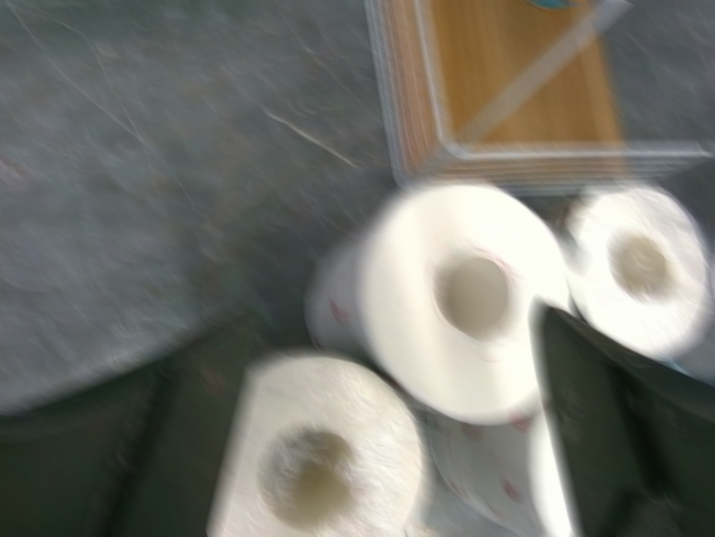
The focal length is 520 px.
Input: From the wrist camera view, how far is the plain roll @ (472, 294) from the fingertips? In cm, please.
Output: Roughly 9.5 cm
